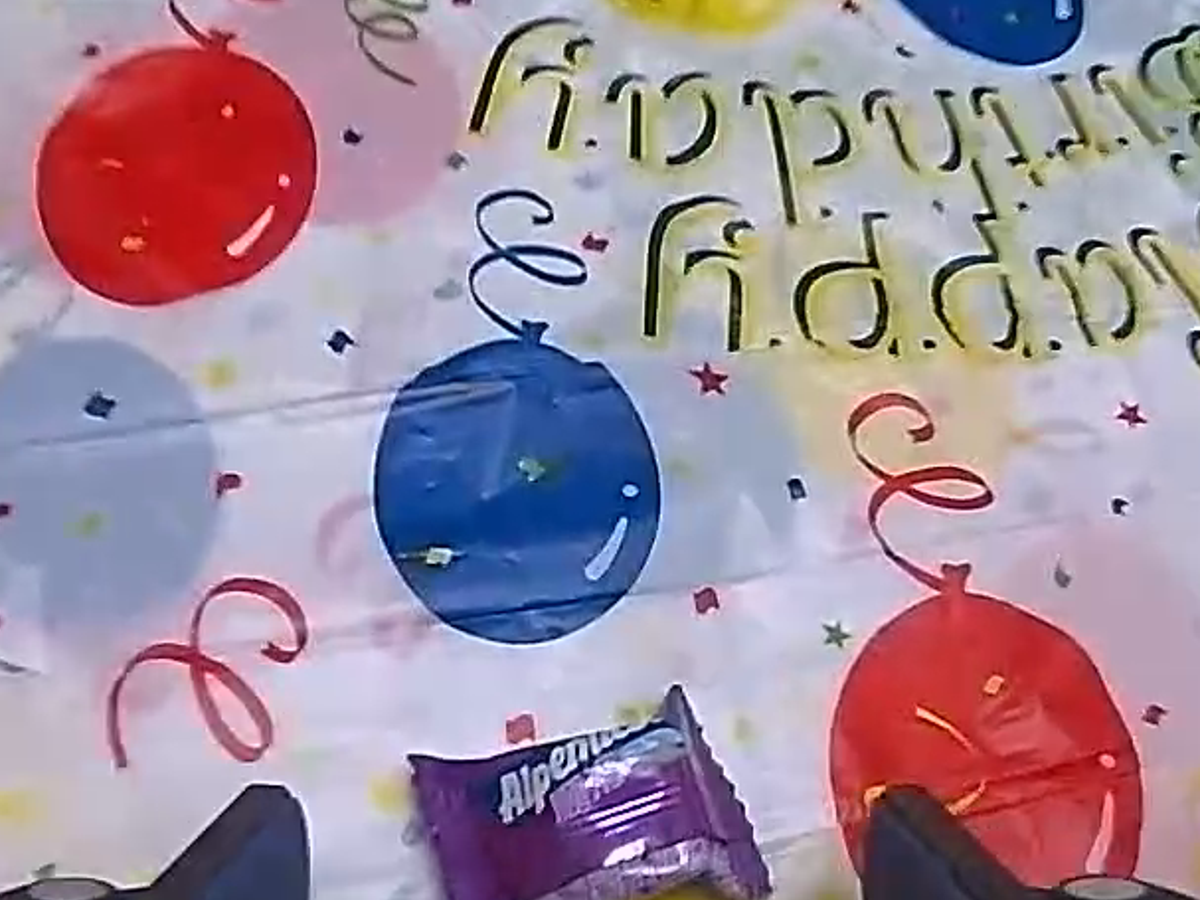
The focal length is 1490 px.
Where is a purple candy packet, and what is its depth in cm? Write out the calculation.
Position in the image: (552, 837)
Edges: (441, 873), (735, 793)
Apparent span = sqrt((735 - 441)**2 + (873 - 793)**2) = 305 px
True span ~ 3.7 cm
Distance = focal length * true span / apparent span = 1490 * 3.7 / 305 = 18.1 cm
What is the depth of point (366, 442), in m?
0.200
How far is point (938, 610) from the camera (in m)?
0.198
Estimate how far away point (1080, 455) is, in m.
0.213
